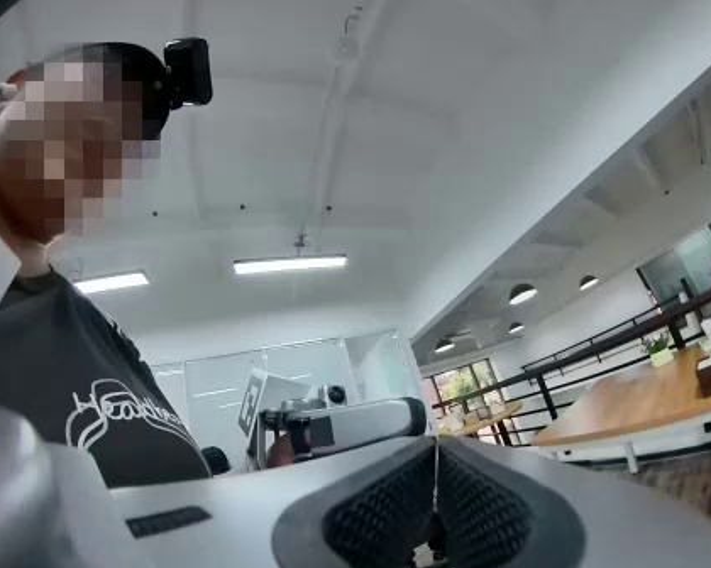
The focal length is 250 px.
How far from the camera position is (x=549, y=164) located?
1839 millimetres

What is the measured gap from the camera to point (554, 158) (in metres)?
1.782

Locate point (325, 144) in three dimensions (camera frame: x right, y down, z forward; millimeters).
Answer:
(-414, -1668, 3009)

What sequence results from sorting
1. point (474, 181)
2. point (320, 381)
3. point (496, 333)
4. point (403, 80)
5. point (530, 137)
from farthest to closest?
point (496, 333) → point (320, 381) → point (474, 181) → point (403, 80) → point (530, 137)

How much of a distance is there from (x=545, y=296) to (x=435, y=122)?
7.243 metres

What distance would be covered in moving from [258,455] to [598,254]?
28.478ft

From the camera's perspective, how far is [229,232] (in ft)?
12.328

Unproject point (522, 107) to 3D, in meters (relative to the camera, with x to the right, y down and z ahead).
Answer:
(1.614, -1.966, 2.070)

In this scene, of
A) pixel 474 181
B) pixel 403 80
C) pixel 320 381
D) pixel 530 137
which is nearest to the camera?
pixel 530 137

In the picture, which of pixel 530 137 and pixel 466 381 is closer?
pixel 530 137

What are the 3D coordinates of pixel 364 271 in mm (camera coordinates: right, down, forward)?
(169, -242, 4920)

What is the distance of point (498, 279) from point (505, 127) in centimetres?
472.5

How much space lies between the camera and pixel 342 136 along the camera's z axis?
9.695 ft

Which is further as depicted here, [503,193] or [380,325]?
[380,325]

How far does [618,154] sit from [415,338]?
12.804 ft

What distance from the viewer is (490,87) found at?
7.750 ft

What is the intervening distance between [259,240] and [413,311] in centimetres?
273.6

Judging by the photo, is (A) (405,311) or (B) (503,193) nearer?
(B) (503,193)

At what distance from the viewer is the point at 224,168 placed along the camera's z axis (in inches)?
118.95

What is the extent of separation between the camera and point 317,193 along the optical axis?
354.5 cm

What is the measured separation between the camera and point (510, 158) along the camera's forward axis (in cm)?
229.1

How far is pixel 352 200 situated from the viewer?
3725 mm

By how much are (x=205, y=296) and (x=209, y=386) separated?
55.96 inches
